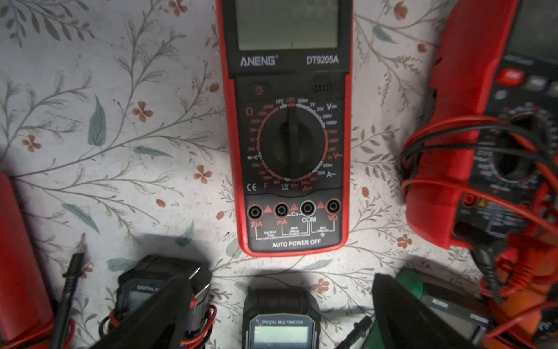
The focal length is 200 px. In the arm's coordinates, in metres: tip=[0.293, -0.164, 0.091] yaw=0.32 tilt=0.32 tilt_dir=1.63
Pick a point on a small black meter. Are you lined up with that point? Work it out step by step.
Small black meter: at (280, 320)
Where the gripper would land: (272, 235)
Error right in the picture ~ 0.006 m
Error up in the picture ~ -0.068 m
Picture right, in the arm's axes = (cos(yaw), sin(yaw)) = (cos(0.32), sin(0.32)) = (0.949, 0.315)
Picture up, in the arm's axes = (-sin(yaw), cos(yaw)) = (-0.315, 0.949)
Move = error right * picture right + error up * picture up = 0.006 * (0.949, 0.315) + (-0.068) * (-0.315, 0.949) = (0.027, -0.063) m
Target = tip + move = (0.293, -0.164) + (0.027, -0.063) = (0.320, -0.227) m
Length of the move = sqrt(0.027**2 + (-0.063)**2) = 0.069 m
Lined up (within 0.02 m)? 0.069 >= 0.02, so no
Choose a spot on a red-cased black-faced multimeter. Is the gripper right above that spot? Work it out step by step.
Red-cased black-faced multimeter: at (290, 129)
Where the gripper would land: (272, 235)
Error right in the picture ~ 0.011 m
Error up in the picture ~ 0.072 m
Picture right, in the arm's axes = (cos(yaw), sin(yaw)) = (cos(0.32), sin(0.32)) = (0.949, 0.315)
Picture up, in the arm's axes = (-sin(yaw), cos(yaw)) = (-0.315, 0.949)
Move = error right * picture right + error up * picture up = 0.011 * (0.949, 0.315) + 0.072 * (-0.315, 0.949) = (-0.012, 0.072) m
Target = tip + move = (0.293, -0.164) + (-0.012, 0.072) = (0.281, -0.092) m
Length of the move = sqrt((-0.012)**2 + 0.072**2) = 0.073 m
Lined up (within 0.02 m)? 0.073 >= 0.02, so no
